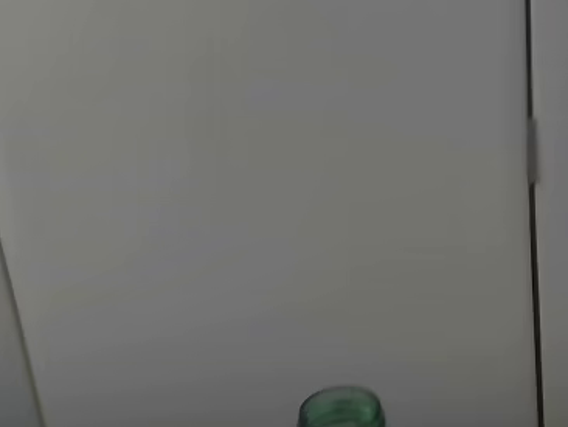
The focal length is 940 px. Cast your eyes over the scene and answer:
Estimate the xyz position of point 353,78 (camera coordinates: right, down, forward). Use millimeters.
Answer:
(48, -94, 661)

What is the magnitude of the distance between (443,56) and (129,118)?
223 millimetres

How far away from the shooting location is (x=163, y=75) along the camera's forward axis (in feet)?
2.16

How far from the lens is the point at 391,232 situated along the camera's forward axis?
27.81 inches

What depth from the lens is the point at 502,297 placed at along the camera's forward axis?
0.72 metres

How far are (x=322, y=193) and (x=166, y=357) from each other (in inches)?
7.29

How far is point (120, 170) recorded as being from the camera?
687 millimetres

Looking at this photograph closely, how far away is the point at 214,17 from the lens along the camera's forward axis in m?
0.64

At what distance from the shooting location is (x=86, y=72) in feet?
2.16

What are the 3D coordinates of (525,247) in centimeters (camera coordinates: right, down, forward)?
(17.8, 2.5, 70.9)

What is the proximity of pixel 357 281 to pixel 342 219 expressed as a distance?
5.3 cm

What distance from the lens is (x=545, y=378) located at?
74.7cm

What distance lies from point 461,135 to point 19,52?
0.32 metres

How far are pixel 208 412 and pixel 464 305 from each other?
0.730 ft

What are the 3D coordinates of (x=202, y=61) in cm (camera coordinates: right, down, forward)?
(-5.7, -10.6, 65.6)

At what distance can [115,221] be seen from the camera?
0.70 m

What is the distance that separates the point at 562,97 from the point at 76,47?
0.34m

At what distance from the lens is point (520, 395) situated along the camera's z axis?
75.2 centimetres
